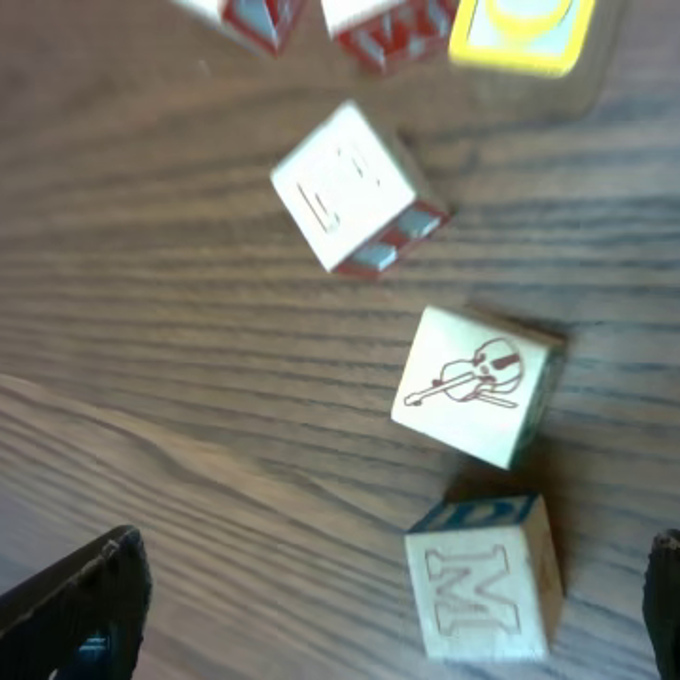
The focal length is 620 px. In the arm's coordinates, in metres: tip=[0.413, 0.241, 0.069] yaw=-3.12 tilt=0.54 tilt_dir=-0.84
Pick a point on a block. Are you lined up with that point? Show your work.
Block: at (488, 580)
Spot straight below the gripper: (497, 459)
Error right in the picture ≈ 0.005 m
Error up in the picture ≈ -0.020 m
Picture right, in the arm's axes = (cos(yaw), sin(yaw)) = (cos(-3.12), sin(-3.12)) = (-1.000, -0.022)
Picture up, in the arm's axes = (-sin(yaw), cos(yaw)) = (0.022, -1.000)
Move = error right * picture right + error up * picture up = 0.005 * (-1.000, -0.022) + (-0.020) * (0.022, -1.000) = (-0.005, 0.020) m
Goal = tip + move = (0.413, 0.241) + (-0.005, 0.020) = (0.408, 0.261) m
Distance to move = sqrt((-0.005)^2 + 0.020^2) = 0.021 m
Lined up (within 0.02 m)? 0.021 >= 0.02, so no
